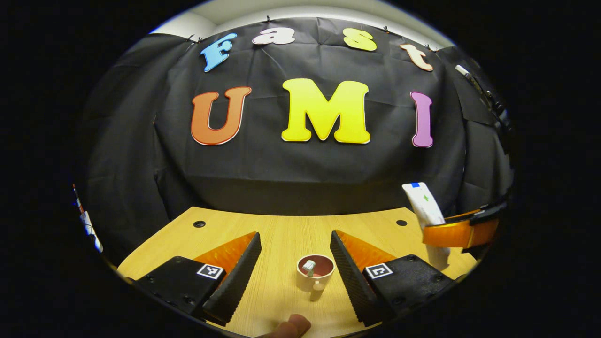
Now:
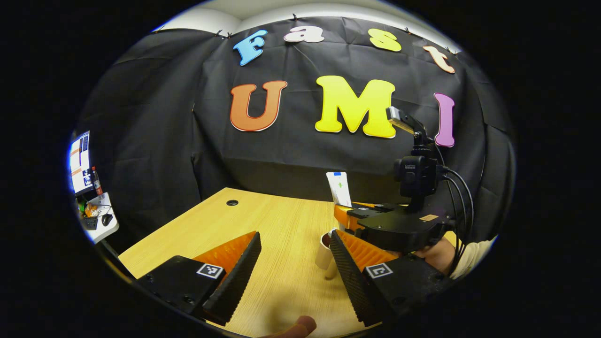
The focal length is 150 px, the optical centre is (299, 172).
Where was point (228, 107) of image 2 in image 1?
[189, 118]
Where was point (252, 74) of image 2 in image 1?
[216, 81]
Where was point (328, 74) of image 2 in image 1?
[296, 77]
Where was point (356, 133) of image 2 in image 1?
[327, 141]
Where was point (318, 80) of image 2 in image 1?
[284, 85]
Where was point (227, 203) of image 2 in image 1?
[194, 224]
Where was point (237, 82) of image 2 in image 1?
[199, 91]
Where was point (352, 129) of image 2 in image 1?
[322, 137]
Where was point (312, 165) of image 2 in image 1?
[280, 180]
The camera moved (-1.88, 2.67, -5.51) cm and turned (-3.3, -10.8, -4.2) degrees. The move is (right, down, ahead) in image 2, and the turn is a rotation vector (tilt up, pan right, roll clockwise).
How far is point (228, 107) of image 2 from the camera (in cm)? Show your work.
Match in image 1: (189, 118)
Lens distortion: too large to triangulate
Estimated depth ≈ 61.4 cm
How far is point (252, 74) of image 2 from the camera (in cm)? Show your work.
Match in image 1: (216, 81)
Lens distortion: too large to triangulate
Estimated depth ≈ 57.4 cm
